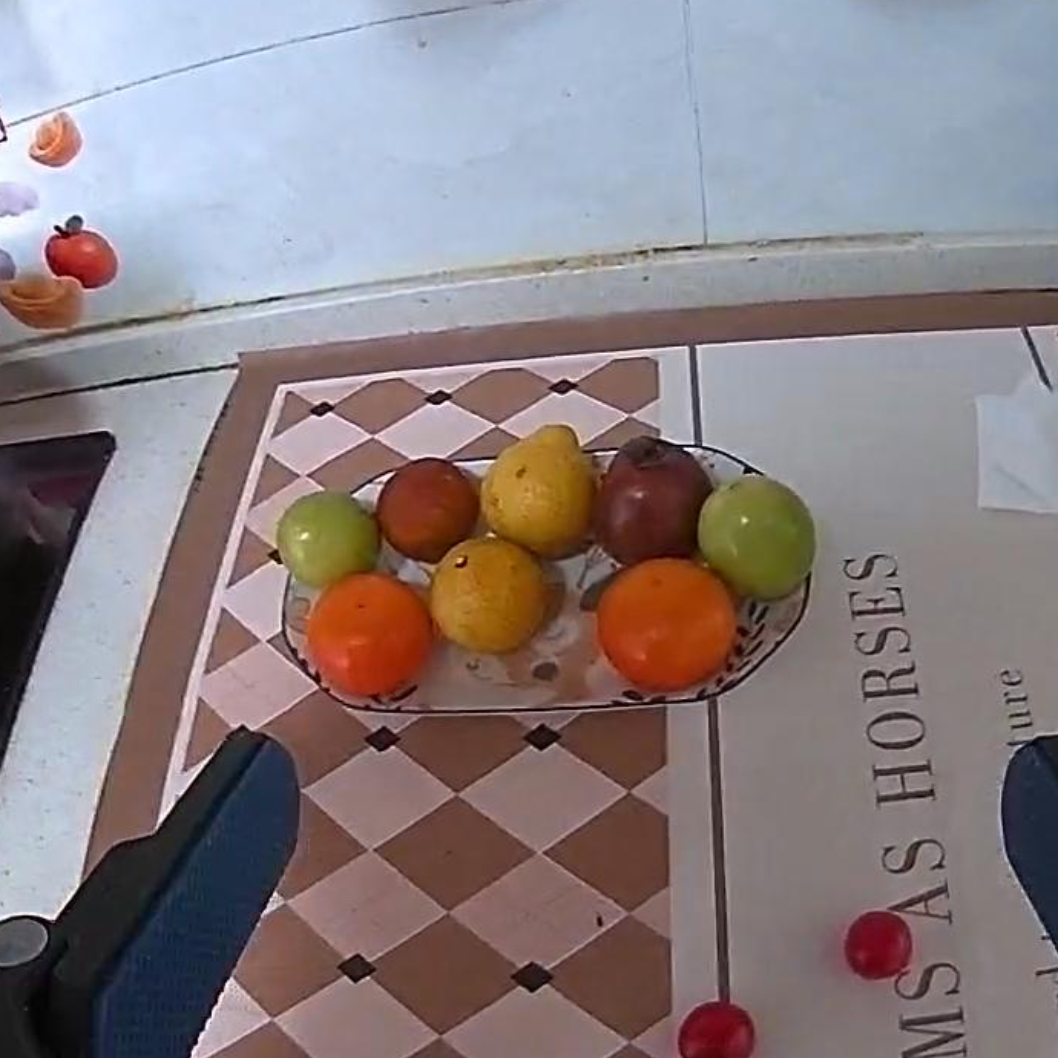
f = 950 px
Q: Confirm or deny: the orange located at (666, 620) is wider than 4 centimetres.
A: Yes
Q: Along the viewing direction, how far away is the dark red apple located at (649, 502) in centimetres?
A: 46 centimetres
